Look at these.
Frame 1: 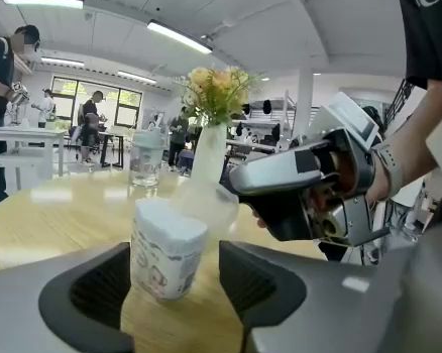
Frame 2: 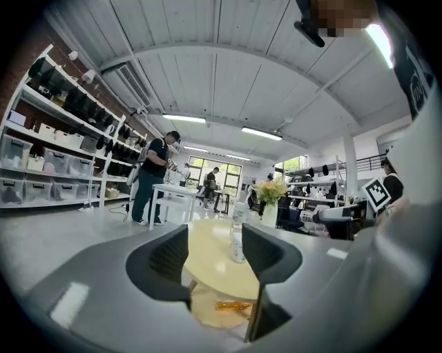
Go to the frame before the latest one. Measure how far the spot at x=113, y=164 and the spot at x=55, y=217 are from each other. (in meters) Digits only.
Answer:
3.59
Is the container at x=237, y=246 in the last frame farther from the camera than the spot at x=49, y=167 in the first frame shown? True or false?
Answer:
False.
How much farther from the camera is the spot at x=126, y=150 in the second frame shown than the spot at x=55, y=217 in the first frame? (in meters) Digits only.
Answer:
1.81
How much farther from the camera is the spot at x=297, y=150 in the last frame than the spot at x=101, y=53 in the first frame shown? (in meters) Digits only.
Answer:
1.24
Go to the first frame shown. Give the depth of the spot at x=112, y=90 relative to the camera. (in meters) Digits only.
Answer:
3.71
